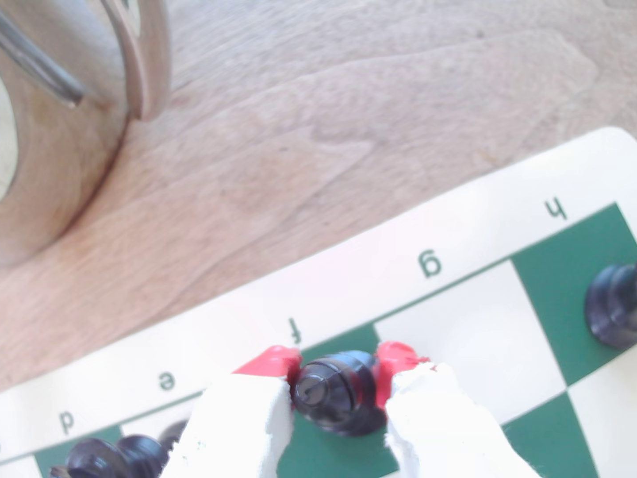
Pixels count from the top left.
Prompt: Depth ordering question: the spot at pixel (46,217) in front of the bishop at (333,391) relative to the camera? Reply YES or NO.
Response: NO

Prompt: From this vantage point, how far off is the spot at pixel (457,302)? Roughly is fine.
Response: 13 centimeters

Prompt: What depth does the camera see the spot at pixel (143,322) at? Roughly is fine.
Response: 14 centimeters

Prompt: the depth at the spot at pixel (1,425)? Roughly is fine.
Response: 14 centimeters

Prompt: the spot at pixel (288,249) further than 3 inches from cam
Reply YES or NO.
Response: YES

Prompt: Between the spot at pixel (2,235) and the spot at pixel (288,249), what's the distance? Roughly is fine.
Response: 9 centimeters

